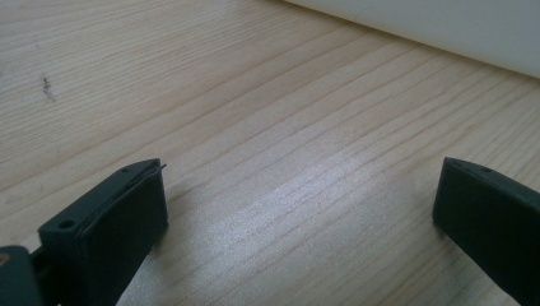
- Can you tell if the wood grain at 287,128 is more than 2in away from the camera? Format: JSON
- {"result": true}
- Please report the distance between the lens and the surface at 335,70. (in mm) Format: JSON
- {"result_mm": 128}
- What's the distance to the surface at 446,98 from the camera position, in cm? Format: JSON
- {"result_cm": 12.1}
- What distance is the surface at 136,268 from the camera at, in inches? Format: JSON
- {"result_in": 2.8}
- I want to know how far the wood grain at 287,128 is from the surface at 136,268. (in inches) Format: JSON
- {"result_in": 2.8}
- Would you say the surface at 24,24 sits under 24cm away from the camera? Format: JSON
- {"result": true}
